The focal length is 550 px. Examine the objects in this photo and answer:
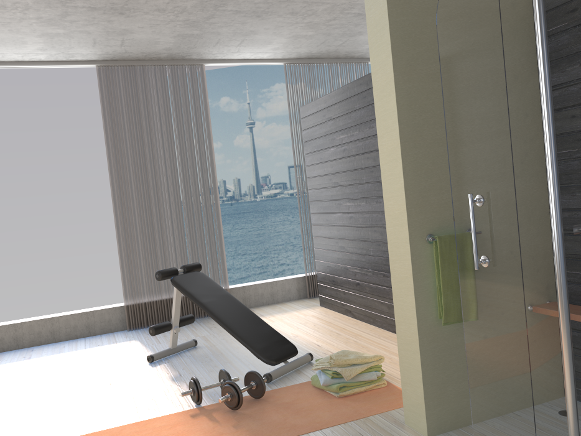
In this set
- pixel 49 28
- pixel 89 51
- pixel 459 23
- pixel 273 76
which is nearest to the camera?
pixel 459 23

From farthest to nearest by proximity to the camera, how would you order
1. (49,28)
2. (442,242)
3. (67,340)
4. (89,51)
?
(67,340), (89,51), (49,28), (442,242)

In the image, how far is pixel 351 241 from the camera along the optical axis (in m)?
5.11

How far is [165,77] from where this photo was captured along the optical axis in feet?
19.1

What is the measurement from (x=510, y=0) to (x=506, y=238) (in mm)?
839

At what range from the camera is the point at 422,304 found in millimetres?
2635

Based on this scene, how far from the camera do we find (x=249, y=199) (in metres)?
35.9

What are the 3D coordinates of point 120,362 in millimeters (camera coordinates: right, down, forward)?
(-1401, 1193, 4557)

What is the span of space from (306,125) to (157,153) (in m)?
1.60

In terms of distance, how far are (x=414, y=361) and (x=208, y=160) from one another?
3.86 m

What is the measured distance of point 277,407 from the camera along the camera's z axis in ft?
10.6

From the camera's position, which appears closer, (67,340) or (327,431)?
(327,431)

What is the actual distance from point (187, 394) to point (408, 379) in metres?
1.40

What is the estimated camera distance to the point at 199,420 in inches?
124

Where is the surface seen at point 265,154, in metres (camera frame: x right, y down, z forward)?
(-1.58, -4.09, 35.57)

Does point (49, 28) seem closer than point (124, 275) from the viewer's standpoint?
Yes

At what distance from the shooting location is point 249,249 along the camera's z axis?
36091mm

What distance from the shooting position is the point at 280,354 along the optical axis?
3846 mm

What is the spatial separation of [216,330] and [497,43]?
13.2 feet

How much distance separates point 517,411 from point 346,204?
10.4 feet

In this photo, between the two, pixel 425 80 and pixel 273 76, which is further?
pixel 273 76

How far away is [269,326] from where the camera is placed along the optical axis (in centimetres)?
413

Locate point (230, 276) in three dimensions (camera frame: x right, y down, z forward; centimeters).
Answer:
(-396, 386, 3639)
